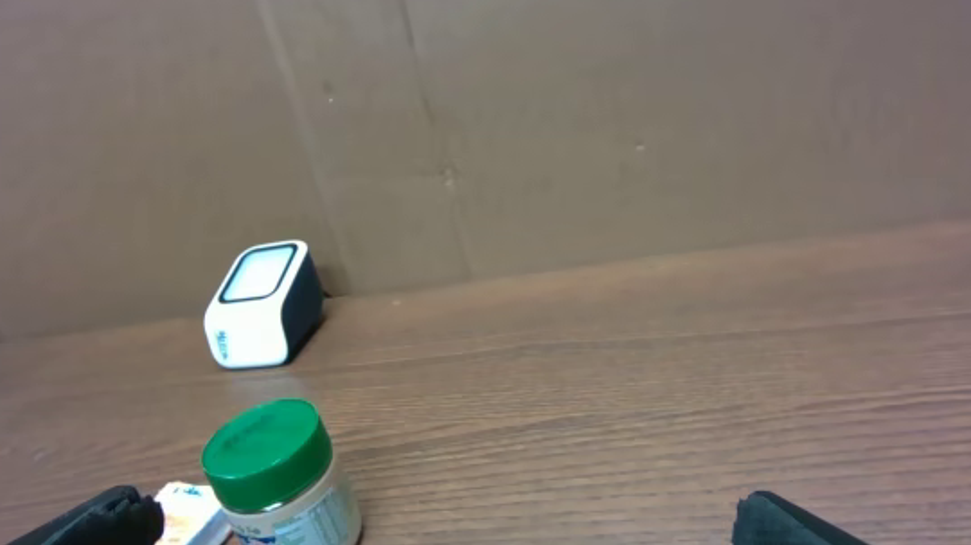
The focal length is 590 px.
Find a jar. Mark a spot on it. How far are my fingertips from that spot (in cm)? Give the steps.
Where the fingertips would meet: at (455, 519), depth ≈ 9.5 cm
Jar: at (272, 470), depth ≈ 29.1 cm
Forward = object depth − fingertip depth = 29.1 − 9.5 = 19.6 cm
Right of the fingertips ≈ -9.2 cm
Down from the fingertips ≈ 4.8 cm
Distance = √(forward² + right² + down²) = √(19.6² + (-9.2)² + 4.8²) = 22.2 cm
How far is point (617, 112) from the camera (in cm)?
55.0
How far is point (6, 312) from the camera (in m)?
0.865
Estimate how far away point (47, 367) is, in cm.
72.4
